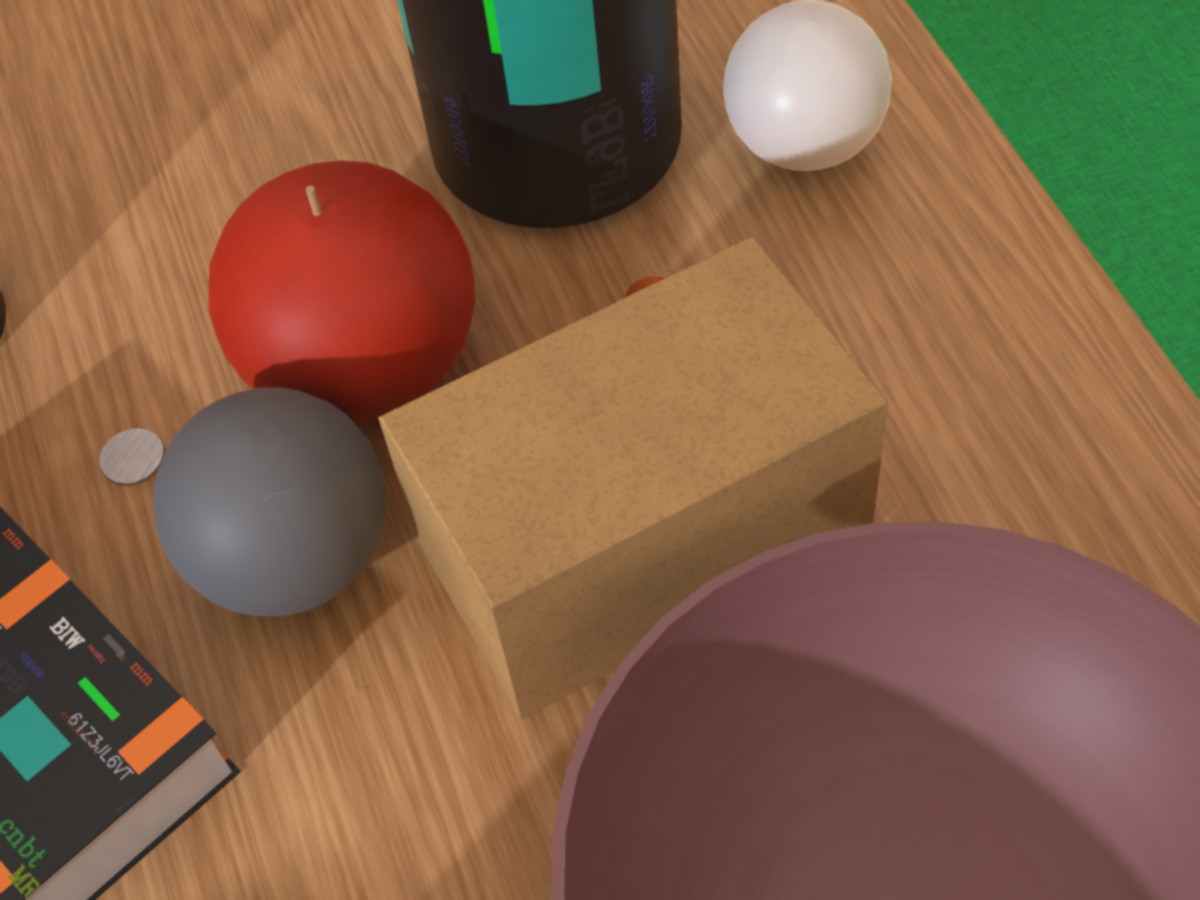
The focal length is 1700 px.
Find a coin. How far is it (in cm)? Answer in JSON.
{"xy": [131, 457], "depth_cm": 54.7}
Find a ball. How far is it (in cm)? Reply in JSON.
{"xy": [269, 502], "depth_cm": 46.4}
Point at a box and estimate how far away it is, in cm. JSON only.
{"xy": [634, 465], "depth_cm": 45.1}
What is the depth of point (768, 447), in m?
0.451
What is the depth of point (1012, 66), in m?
1.742
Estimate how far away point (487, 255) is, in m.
0.585
